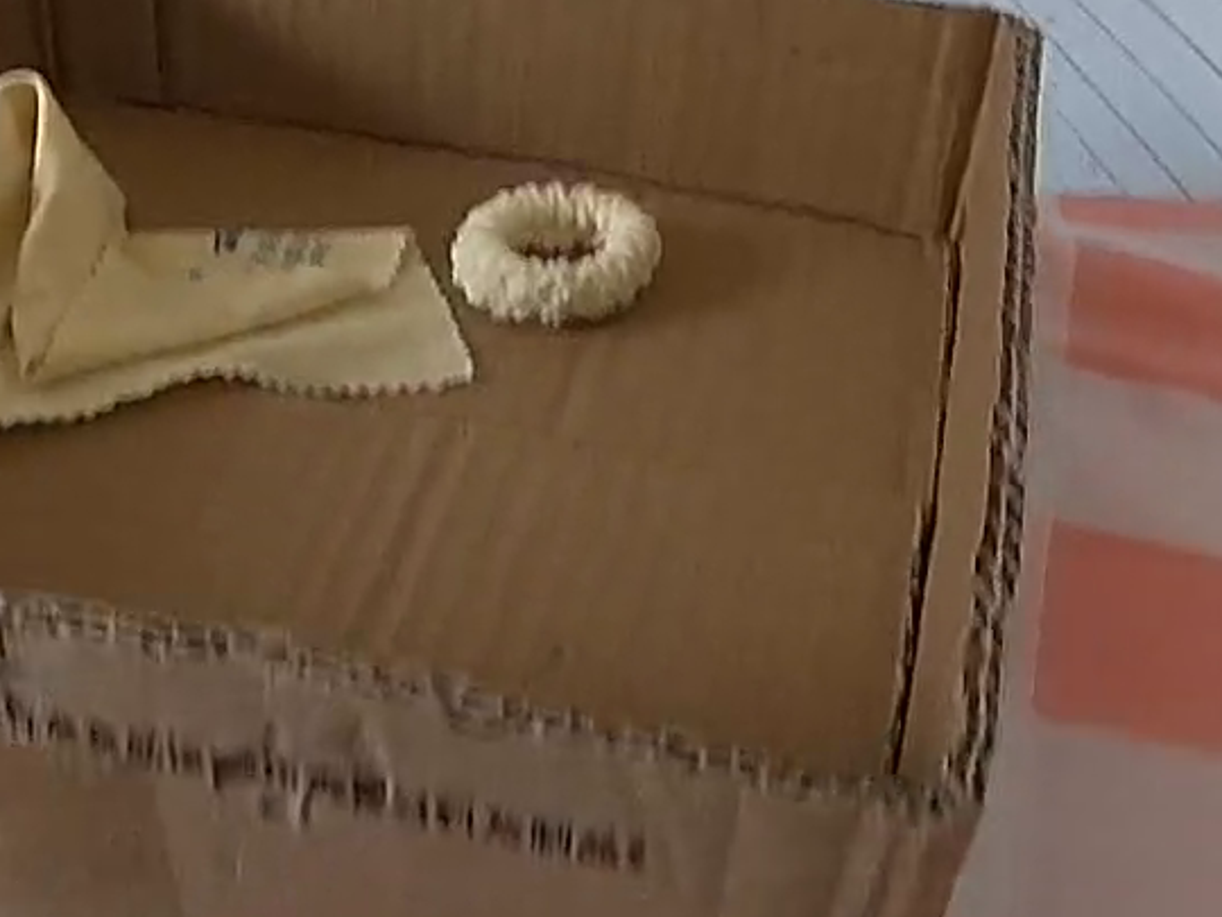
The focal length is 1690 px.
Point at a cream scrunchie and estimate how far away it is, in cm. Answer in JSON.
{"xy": [551, 245], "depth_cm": 37.0}
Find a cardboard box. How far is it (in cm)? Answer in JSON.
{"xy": [388, 768], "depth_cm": 19.3}
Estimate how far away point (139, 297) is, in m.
0.334
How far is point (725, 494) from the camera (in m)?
0.320
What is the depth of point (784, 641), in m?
0.291
